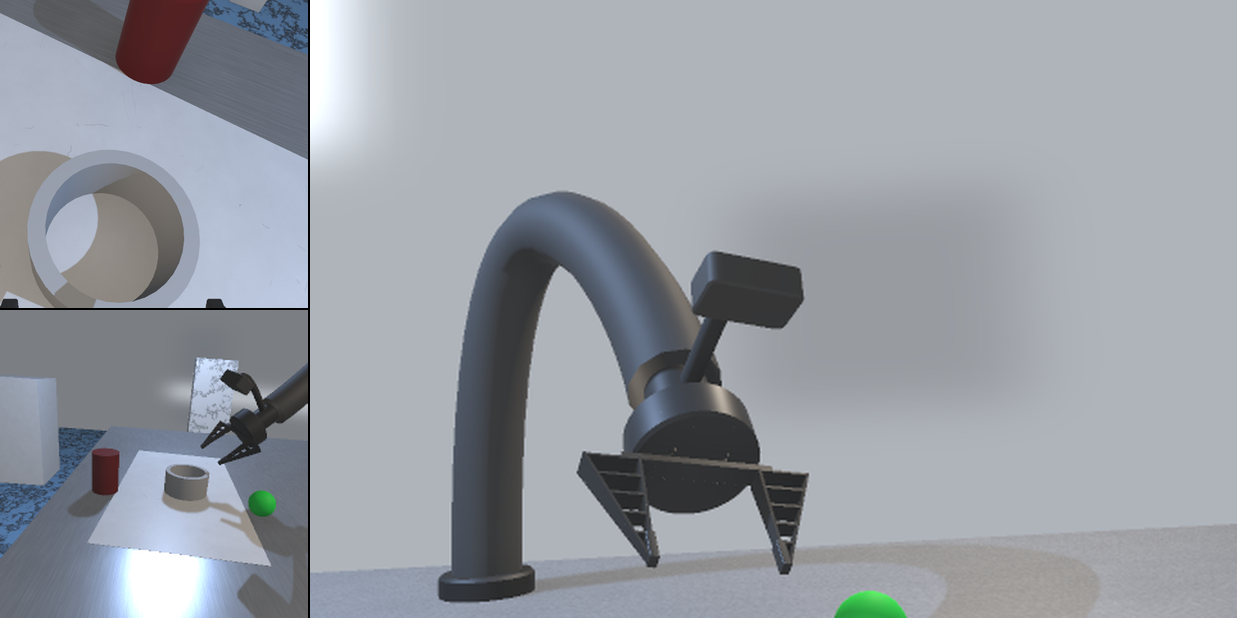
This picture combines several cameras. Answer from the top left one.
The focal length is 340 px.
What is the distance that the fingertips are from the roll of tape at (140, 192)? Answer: 10 centimetres.
